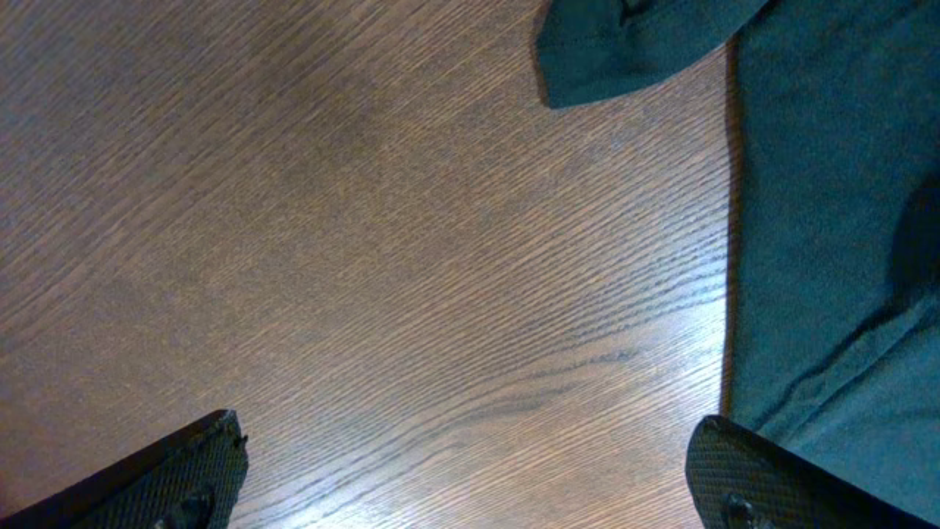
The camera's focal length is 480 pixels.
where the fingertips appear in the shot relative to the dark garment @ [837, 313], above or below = below
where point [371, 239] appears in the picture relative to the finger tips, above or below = above
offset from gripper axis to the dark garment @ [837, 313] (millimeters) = right 161 / down 34
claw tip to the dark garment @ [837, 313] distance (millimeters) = 197
